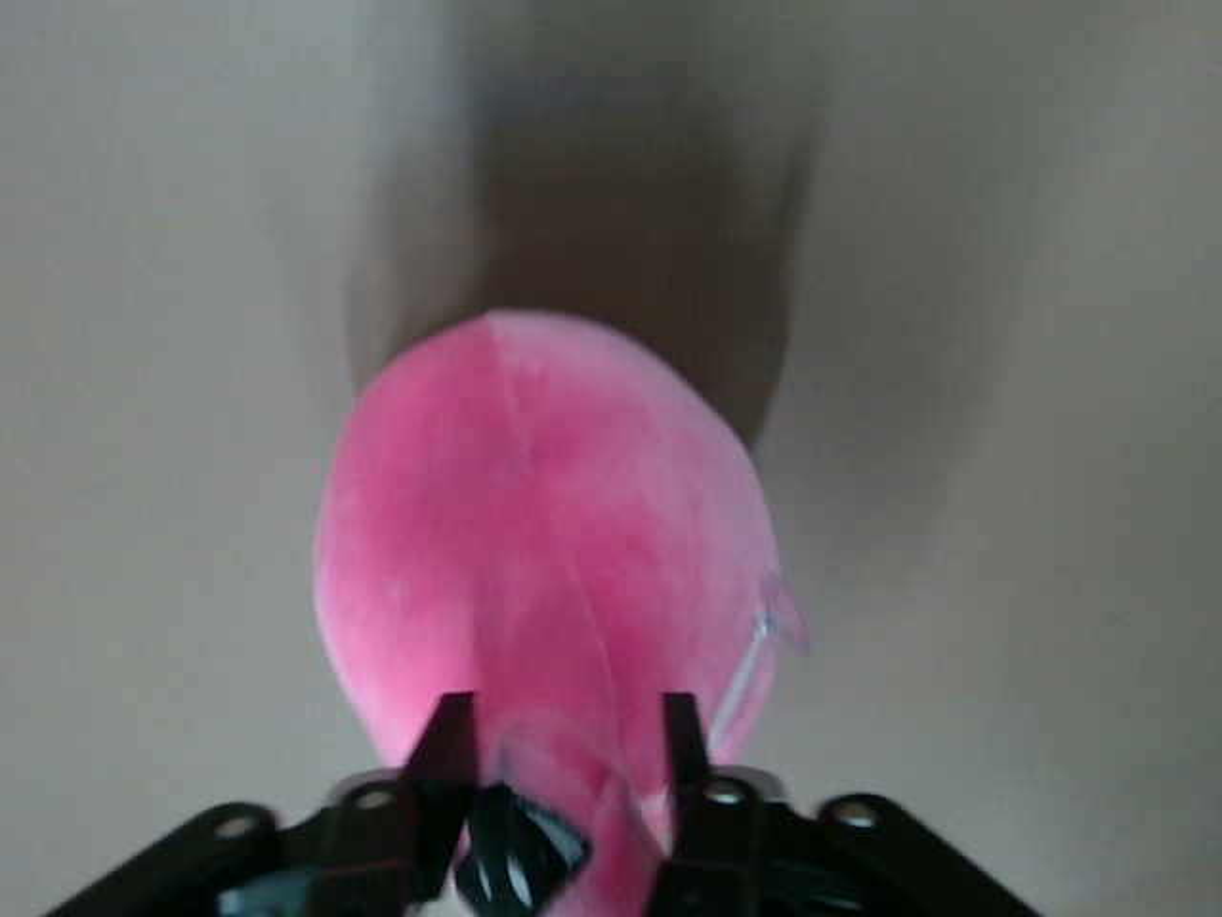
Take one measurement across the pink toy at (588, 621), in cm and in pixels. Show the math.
Actual size ≈ 14.7 cm
Opposite edges: (358, 407), (731, 754)
Apparent size = √((731 - 358)² + (754 - 407)²) = 509 px
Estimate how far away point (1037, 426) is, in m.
0.286
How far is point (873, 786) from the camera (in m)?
0.435
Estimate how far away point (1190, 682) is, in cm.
39.9
